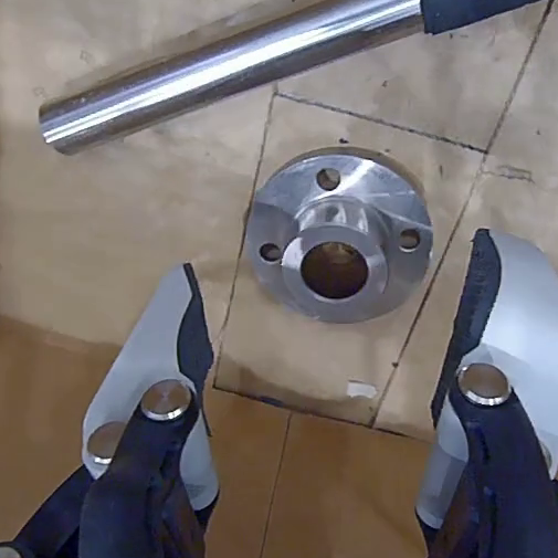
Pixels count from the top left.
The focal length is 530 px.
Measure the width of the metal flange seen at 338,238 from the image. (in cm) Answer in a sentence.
In reality, the metal flange seen at 338,238 is 5.4 cm wide.

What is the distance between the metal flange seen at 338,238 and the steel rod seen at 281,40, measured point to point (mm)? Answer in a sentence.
The distance separating the metal flange seen at 338,238 and the steel rod seen at 281,40 is roughly 54 mm.

